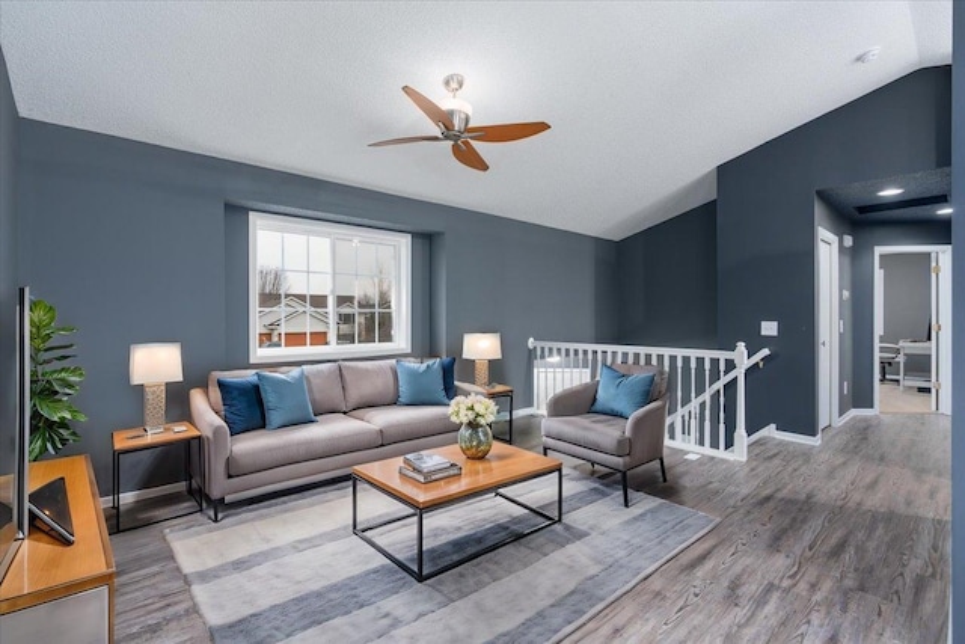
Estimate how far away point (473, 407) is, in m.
2.93
